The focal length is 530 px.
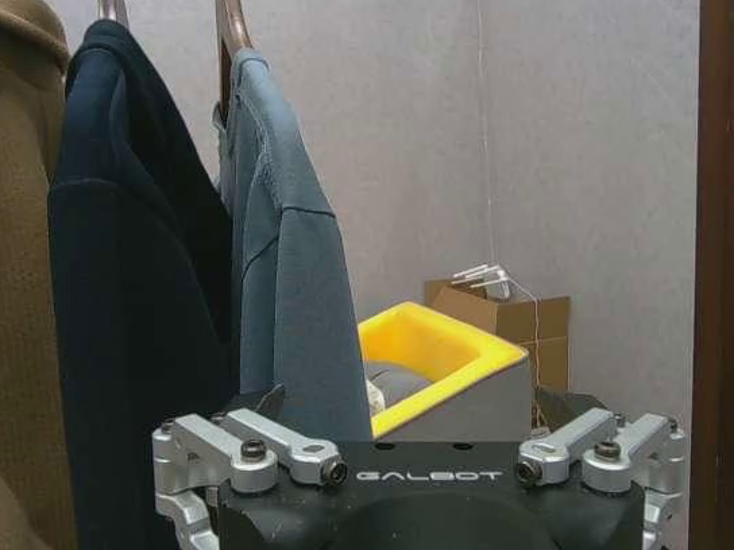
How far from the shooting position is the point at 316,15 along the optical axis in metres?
1.329

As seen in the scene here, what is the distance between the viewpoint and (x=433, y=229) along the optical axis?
1504 mm

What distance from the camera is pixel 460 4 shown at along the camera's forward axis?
143.9 cm

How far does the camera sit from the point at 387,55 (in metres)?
1.400

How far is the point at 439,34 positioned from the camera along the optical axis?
143.7 cm

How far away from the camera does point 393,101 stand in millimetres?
1420

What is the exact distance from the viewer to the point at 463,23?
1.447 m

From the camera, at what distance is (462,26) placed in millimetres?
1448

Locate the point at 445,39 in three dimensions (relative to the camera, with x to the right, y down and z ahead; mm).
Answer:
(218, -648, 1444)

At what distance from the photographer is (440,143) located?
1477 millimetres
